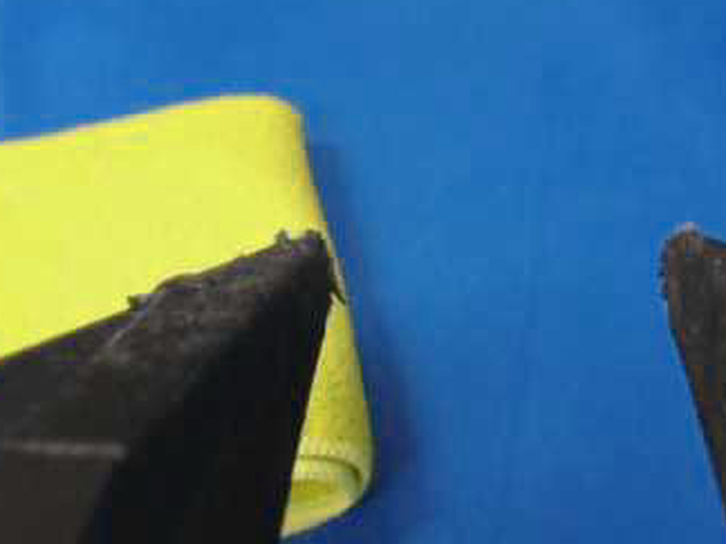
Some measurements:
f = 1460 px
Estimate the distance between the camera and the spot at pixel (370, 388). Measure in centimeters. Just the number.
39.1
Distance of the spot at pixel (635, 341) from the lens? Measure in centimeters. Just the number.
39.6
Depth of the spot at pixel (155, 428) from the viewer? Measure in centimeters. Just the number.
9.5
